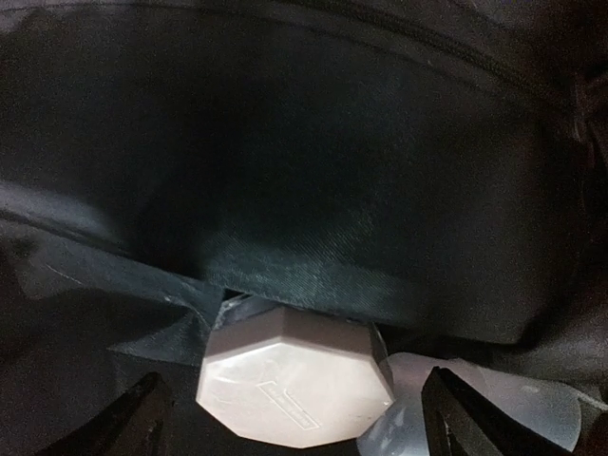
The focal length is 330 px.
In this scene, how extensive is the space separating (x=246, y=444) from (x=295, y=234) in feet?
0.37

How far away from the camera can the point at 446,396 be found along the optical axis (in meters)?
0.07

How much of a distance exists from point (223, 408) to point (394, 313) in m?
0.07

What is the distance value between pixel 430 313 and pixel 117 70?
103 mm

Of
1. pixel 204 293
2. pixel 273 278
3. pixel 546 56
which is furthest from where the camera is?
pixel 204 293

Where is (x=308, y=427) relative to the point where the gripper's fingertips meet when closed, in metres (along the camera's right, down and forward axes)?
(0.004, 0.023, 0.012)

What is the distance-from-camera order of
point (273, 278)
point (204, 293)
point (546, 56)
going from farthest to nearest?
point (204, 293) → point (273, 278) → point (546, 56)

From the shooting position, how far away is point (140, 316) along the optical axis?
0.431 feet

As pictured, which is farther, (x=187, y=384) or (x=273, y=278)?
(x=187, y=384)

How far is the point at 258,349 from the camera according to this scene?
0.288 ft

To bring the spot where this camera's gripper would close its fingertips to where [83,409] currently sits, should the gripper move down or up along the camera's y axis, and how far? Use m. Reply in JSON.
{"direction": "down", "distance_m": 0.038}

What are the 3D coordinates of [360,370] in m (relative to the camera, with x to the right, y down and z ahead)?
(0.019, 0.041, 0.089)

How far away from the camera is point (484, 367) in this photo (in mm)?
105

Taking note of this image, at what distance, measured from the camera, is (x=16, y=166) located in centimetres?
7.7

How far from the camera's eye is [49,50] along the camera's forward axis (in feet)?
0.19

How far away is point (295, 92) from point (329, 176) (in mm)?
19

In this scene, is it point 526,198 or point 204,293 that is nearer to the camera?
point 526,198

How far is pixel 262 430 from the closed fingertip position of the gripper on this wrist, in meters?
0.03

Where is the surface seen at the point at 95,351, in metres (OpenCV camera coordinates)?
(-0.098, 0.059, 0.131)

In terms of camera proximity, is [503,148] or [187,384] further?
[187,384]

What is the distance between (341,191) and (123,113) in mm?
55

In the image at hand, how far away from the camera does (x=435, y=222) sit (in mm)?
71

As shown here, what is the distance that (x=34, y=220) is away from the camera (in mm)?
89

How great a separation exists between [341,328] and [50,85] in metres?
0.11

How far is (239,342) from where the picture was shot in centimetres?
9.2

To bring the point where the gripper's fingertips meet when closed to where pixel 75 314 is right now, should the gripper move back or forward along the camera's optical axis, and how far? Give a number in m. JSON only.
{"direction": "forward", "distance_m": 0.039}

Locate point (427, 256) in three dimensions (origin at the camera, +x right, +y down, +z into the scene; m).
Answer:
(0.032, 0.007, 0.075)
